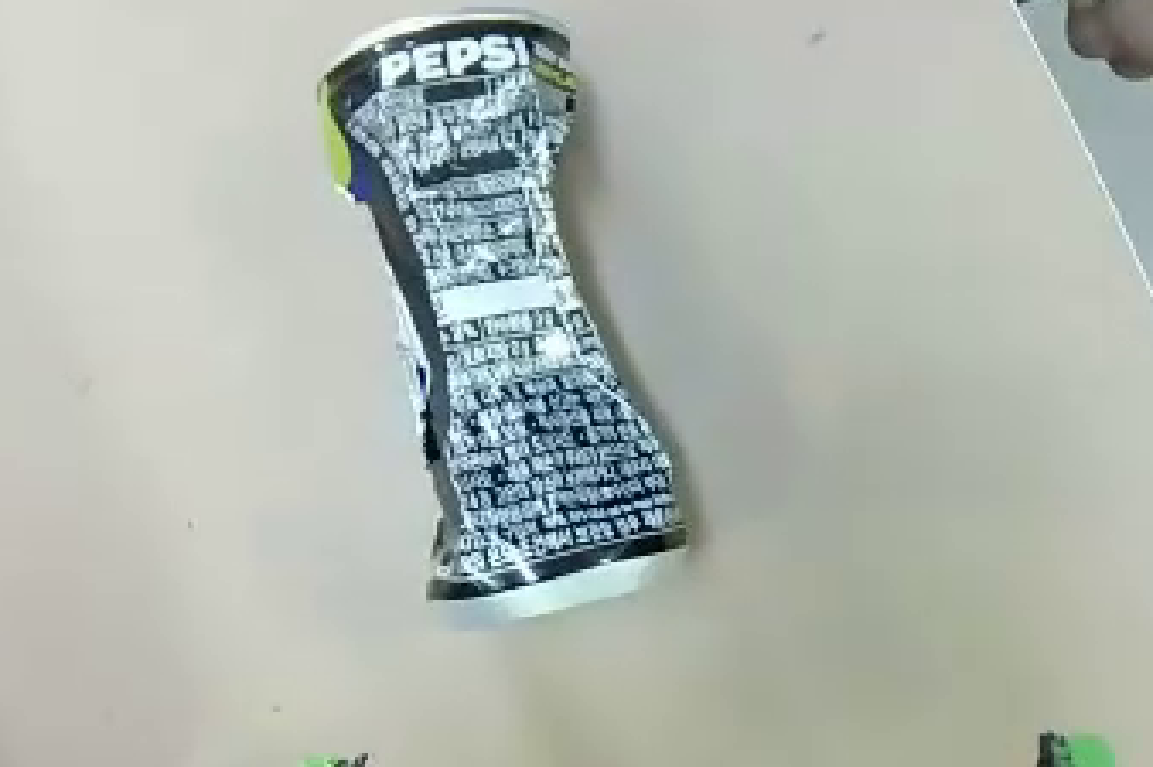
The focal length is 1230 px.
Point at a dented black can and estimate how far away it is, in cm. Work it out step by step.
Pixel: (503, 359)
Edges: (439, 20), (572, 608)
Apparent size = √((572 − 439)² + (608 − 20)²) = 603 px
Actual size ≈ 10.7 cm
Depth = focal length × actual size ÷ apparent size = 1230 × 10.7 ÷ 603 = 21.8 cm
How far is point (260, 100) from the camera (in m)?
0.259
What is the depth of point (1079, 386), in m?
0.264
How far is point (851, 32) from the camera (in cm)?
26.5
